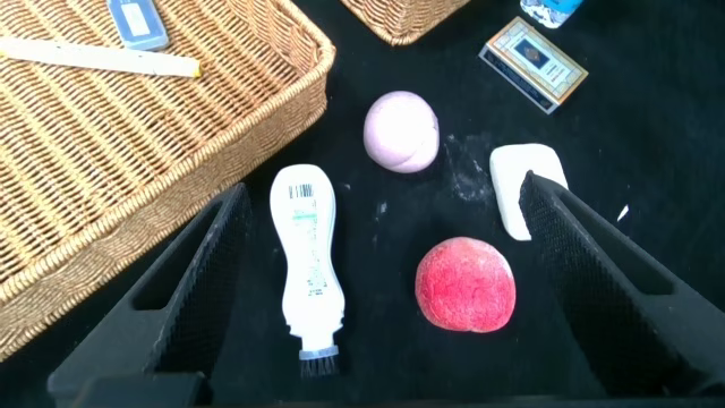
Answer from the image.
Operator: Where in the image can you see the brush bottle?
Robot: (308, 261)
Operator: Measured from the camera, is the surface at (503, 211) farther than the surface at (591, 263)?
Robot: Yes
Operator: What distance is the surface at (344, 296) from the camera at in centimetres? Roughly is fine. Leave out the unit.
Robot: 28
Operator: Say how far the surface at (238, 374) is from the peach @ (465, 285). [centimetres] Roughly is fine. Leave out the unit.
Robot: 17
